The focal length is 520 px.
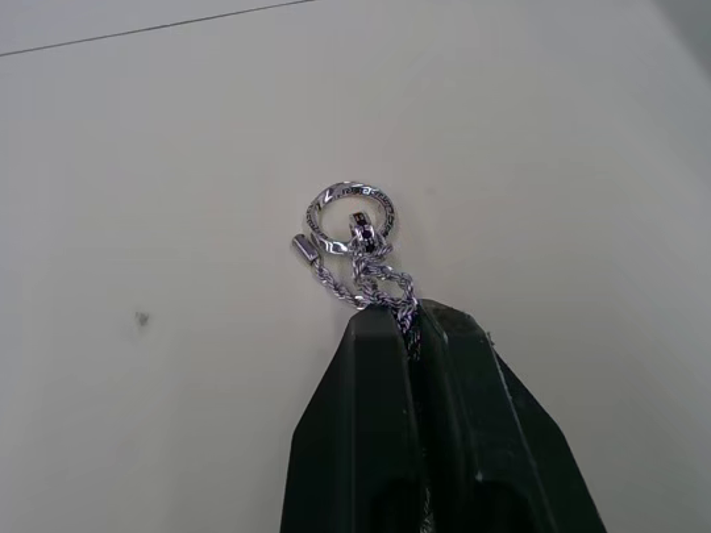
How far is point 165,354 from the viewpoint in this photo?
106mm

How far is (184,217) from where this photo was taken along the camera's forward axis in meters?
0.122

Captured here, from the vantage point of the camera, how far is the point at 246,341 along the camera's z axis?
0.106 m

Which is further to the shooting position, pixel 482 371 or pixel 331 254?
pixel 331 254

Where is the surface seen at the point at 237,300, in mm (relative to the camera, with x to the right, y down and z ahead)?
(-25, 7, 111)

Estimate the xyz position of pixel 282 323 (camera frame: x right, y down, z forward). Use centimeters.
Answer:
(-1.5, 1.2, 10.7)

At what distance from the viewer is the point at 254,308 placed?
11.0cm

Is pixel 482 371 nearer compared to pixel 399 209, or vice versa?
pixel 482 371

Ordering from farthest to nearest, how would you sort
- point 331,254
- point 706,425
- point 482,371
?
point 331,254 > point 706,425 > point 482,371

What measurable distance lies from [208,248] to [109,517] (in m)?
0.057

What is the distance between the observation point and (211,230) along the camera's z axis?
0.120 metres

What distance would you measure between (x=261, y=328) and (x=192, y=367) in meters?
0.016

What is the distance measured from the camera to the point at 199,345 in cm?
10.7

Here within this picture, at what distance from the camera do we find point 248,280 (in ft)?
0.372

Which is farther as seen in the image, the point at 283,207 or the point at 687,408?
the point at 283,207

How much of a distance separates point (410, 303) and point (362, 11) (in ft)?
0.332

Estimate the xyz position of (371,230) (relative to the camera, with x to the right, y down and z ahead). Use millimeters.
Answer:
(4, -8, 111)

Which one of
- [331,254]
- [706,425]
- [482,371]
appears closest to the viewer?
[482,371]

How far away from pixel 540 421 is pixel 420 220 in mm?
61

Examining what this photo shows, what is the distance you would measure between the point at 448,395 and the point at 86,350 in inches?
3.15

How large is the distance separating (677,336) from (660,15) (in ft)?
0.320

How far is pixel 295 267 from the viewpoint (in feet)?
0.373

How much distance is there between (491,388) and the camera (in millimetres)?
67
